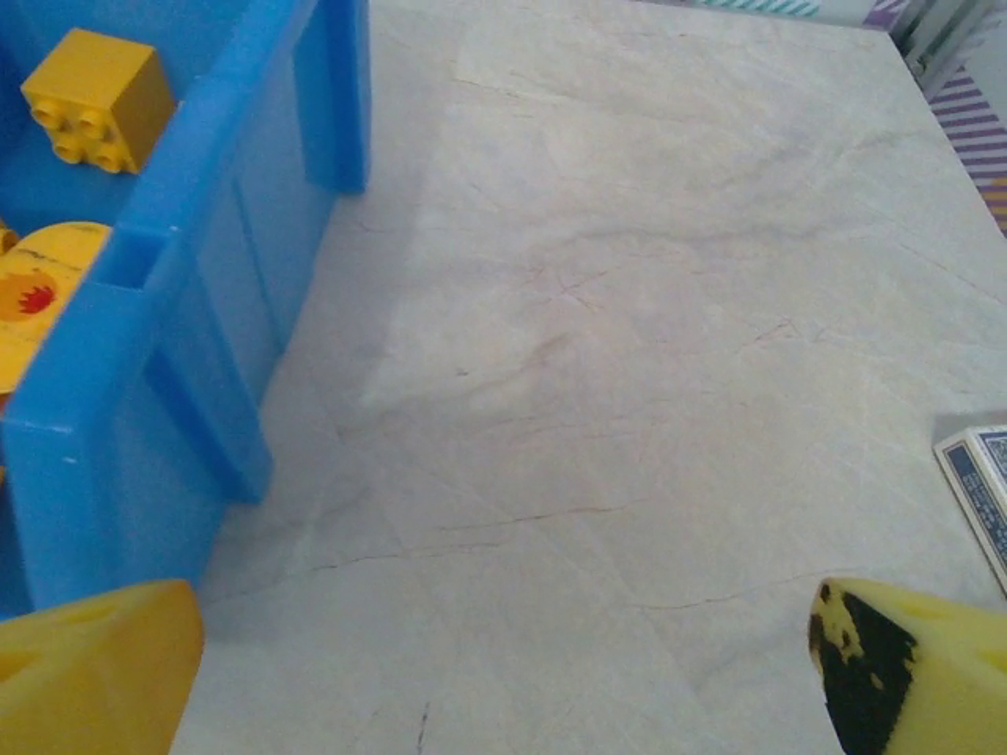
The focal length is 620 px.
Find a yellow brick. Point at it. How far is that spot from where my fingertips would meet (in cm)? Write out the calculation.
Where the fingertips would meet: at (506, 612), depth ~ 9.3 cm
Yellow brick: at (99, 93), depth ~ 22.4 cm
Forward = object depth - fingertip depth = 22.4 - 9.3 = 13.1 cm
Right of the fingertips ~ -14.6 cm
Down from the fingertips ~ -14.0 cm
Straight-line distance = sqrt(forward**2 + right**2 + down**2) = sqrt(13.1**2 + (-14.6)**2 + (-14.0)**2) = 24.1 cm
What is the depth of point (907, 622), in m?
0.07
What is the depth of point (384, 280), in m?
0.24
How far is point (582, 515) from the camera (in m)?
0.21
